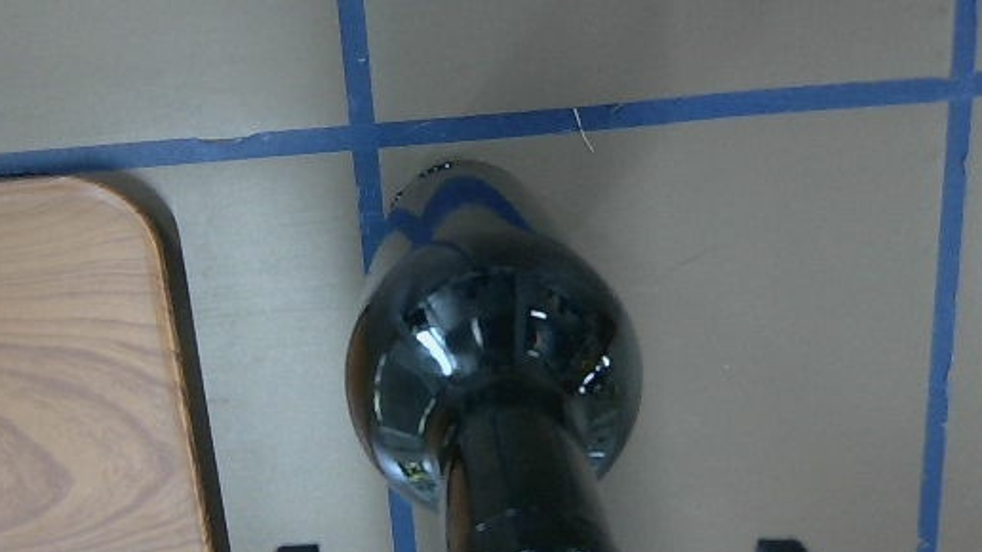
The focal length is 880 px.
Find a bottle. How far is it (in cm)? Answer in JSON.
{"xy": [488, 354], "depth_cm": 18.9}
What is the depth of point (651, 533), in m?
0.399
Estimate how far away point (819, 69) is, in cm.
34.9
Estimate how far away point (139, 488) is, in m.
0.376
